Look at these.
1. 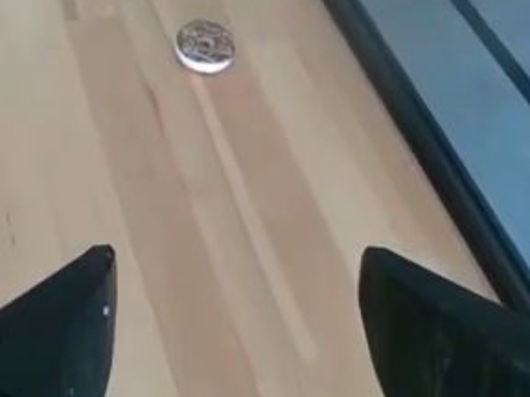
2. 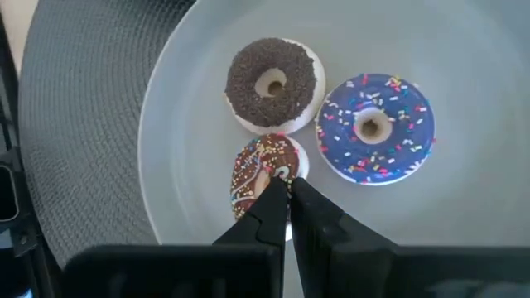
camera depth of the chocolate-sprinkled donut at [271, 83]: 5.3 inches
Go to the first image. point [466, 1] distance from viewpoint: 86.8 inches
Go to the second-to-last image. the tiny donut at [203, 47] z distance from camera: 19.1 inches
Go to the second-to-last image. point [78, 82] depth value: 17.5 inches
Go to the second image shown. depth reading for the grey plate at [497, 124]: 4.4 inches
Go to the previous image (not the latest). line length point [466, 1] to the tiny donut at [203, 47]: 77.2 inches
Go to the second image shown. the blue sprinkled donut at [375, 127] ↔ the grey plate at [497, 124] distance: 1.9 inches
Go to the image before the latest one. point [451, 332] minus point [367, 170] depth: -15.7 inches
